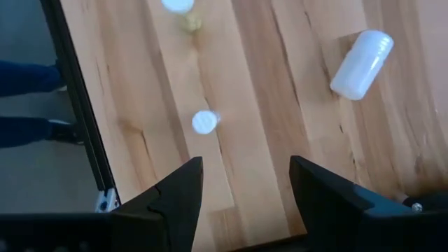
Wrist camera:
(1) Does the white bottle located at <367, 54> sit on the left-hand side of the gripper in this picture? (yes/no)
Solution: No
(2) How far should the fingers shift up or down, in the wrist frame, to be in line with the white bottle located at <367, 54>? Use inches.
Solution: Up by 1.7 inches
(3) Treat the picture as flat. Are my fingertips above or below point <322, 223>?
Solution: Above
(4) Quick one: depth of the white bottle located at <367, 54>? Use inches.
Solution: 8.4 inches
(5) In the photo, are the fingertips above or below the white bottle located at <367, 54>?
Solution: Below
